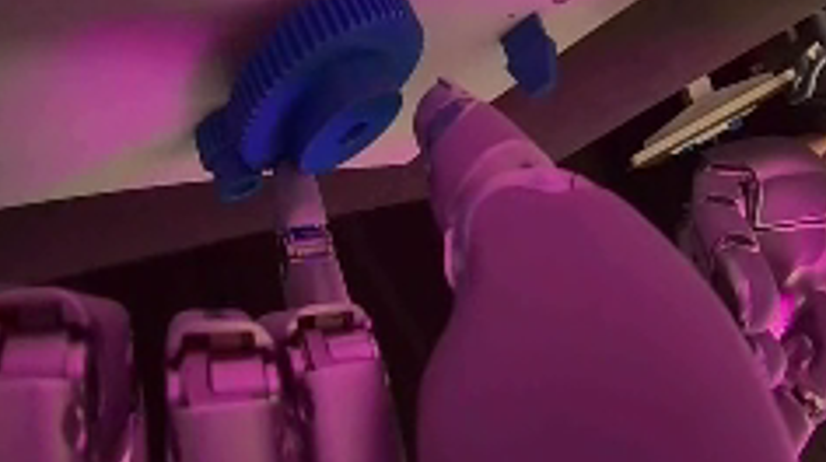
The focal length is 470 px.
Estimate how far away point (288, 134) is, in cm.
13.2
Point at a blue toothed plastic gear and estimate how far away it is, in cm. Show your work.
Location: (323, 89)
Endpoints: (260, 50), (371, 141)
Apparent size = √((371 − 260)² + (141 − 50)²) = 144 px
Actual size ≈ 3.8 cm
Depth = focal length × actual size / apparent size = 470 × 3.8 / 144 = 12.4 cm
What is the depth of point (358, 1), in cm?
11.4
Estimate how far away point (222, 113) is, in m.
0.140
